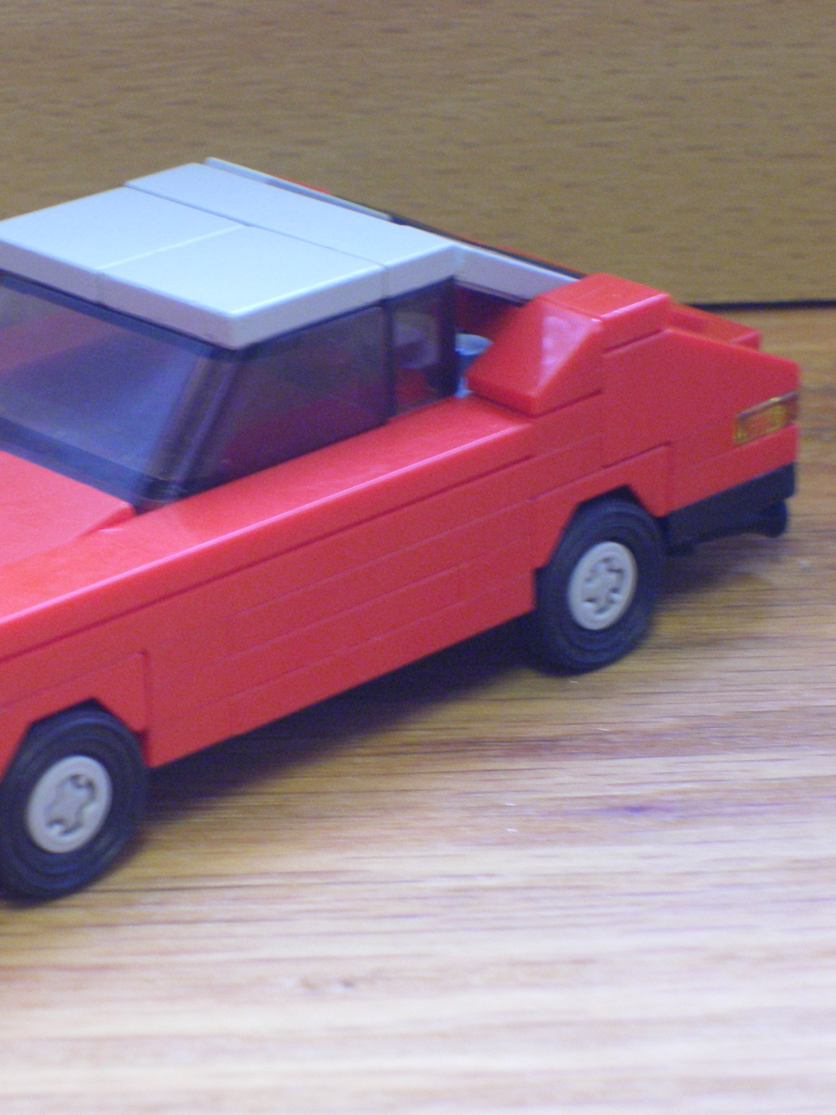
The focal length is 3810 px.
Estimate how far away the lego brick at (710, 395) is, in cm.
31.5
